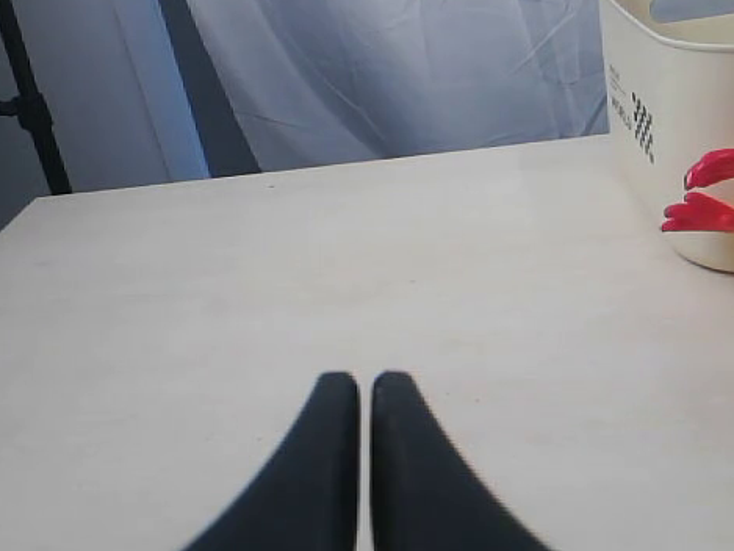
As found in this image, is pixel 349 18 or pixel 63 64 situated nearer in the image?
pixel 349 18

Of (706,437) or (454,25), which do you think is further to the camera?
(454,25)

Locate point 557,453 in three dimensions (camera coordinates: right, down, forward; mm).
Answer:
(89, 83, 370)

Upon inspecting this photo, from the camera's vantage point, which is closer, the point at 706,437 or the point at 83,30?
the point at 706,437

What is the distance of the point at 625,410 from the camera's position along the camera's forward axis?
0.39 meters

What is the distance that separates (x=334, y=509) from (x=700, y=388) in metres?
0.35

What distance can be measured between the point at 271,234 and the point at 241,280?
6.8 centimetres

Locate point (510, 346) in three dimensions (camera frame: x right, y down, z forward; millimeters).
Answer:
(81, 40, 440)

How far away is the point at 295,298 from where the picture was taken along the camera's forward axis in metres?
0.52

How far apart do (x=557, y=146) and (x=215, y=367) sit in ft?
1.18

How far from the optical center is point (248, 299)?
52.8 centimetres

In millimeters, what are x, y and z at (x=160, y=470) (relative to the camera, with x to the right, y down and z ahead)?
(-106, 99, 403)

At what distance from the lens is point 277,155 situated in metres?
1.01

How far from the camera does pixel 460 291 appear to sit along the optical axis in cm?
49.5

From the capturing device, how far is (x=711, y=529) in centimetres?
32.4

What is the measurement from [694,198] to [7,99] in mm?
708

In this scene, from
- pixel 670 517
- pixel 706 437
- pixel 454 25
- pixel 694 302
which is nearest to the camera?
pixel 670 517

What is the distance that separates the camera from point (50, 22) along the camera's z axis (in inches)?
39.33

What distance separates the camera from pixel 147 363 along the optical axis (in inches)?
19.02

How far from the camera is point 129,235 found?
645 millimetres

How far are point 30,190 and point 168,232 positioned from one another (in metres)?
0.52

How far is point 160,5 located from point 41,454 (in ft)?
2.35

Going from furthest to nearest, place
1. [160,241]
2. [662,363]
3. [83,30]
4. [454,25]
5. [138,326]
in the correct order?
1. [83,30]
2. [454,25]
3. [160,241]
4. [138,326]
5. [662,363]
